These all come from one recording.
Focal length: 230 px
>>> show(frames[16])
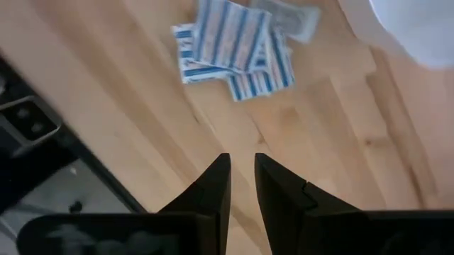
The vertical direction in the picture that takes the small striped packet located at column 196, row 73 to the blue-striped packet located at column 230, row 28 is up.
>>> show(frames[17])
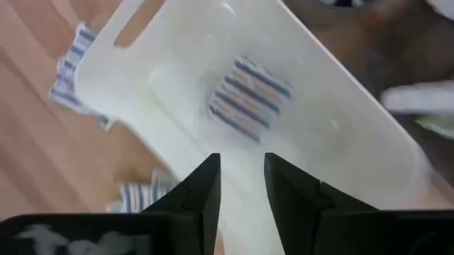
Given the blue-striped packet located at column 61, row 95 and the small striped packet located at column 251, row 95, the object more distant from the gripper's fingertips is the blue-striped packet.
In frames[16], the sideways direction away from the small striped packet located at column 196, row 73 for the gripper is right.
